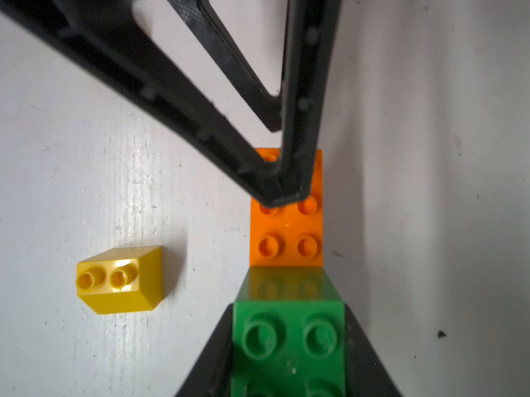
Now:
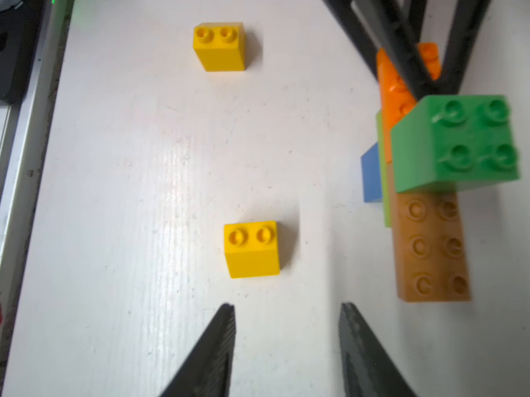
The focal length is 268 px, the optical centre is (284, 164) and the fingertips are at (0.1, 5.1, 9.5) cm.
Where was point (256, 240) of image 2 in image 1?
[111, 283]
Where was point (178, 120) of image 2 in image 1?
[46, 124]
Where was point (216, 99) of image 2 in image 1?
[92, 99]
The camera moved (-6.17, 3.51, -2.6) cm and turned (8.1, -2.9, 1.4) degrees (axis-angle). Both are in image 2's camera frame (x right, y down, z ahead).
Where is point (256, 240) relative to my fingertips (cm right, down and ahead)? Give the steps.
In image 1: (111, 283)
Lens distortion: small
With the camera's turn undone = (111, 283) rotated by (-8.1, 2.9, -1.4) degrees = (121, 331)
Parallax in x = 121 - 256 = -135 px
Pixels from centre = 121 - 284 = -163 px
Depth = (focal length × move right - pixels from centre × move ahead) / parallax = (268 × (-6.17) - (-163) × (-2.6)) / (-135) = (-1653.56 - 423.8) / (-135) = -2077.36 / (-135) = 15.4 cm
Right of the camera ≈ -1.6 cm
Down from the camera ≈ 4.1 cm
Offset = (right, down, depth) - fingertips = (-1.6, 4.1, 15.4) - (0.1, 5.1, 9.5) = (-1.7, -1.0, 5.9) cm
Between the fingers? no
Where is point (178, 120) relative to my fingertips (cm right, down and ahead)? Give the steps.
In image 1: (46, 124)
Lens distortion: small
With the camera's turn undone = (46, 124) rotated by (-8.1, 2.9, -1.4) degrees = (71, 168)
Parallax in x = 71 - 178 = -107 px
Pixels from centre = 71 - 284 = -213 px
Depth = (focal length × move right - pixels from centre × move ahead) / parallax = (268 × (-6.17) - (-213) × (-2.6)) / (-107) = (-1653.56 - 553.8) / (-107) = -2207.36 / (-107) = 20.6 cm
Right of the camera ≈ -8.1 cm
Down from the camera ≈ -3.1 cm
Offset = (right, down, depth) - fingertips = (-8.1, -3.1, 20.6) - (0.1, 5.1, 9.5) = (-8.2, -8.2, 11.1) cm
Between the fingers? no
